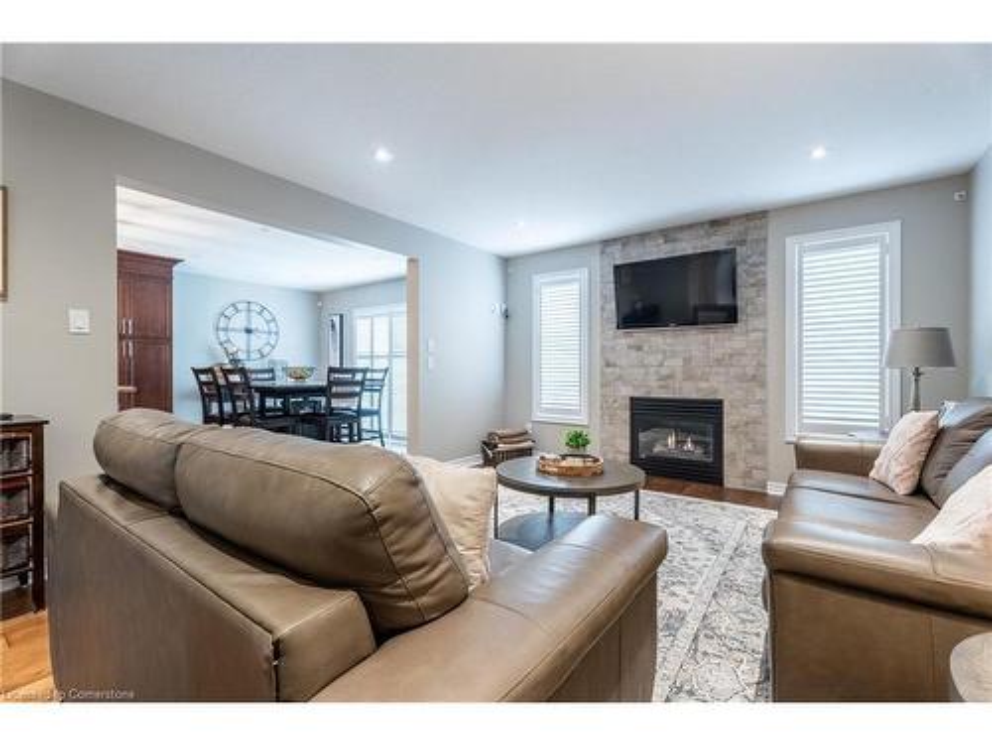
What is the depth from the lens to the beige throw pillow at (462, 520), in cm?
106.9
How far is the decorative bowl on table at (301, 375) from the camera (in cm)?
577.0
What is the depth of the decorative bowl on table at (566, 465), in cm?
260.5
